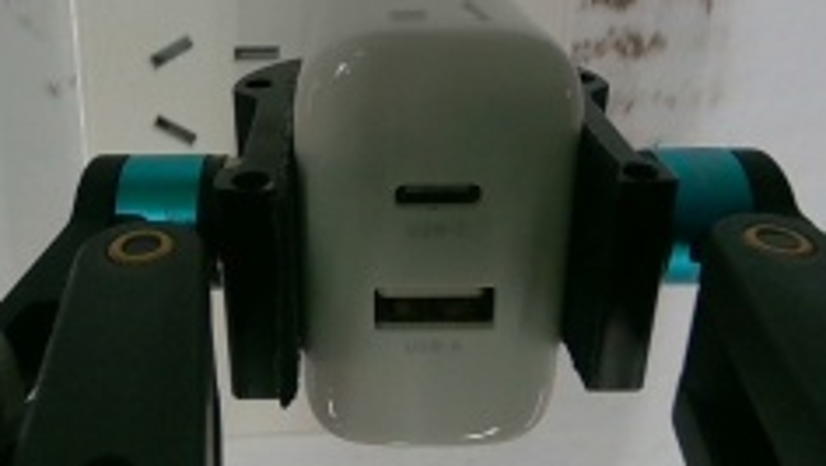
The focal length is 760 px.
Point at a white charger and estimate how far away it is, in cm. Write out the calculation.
Position in the image: (439, 89)
Edge pixels: (306, 204), (568, 204)
Apparent size = 568 - 306 = 262 px
Physical size ≈ 3.1 cm
Distance = focal length · physical size / apparent size = 760 · 3.1 / 262 = 9.0 cm
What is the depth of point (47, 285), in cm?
7.7
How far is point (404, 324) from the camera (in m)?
0.091
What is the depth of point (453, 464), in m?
0.189
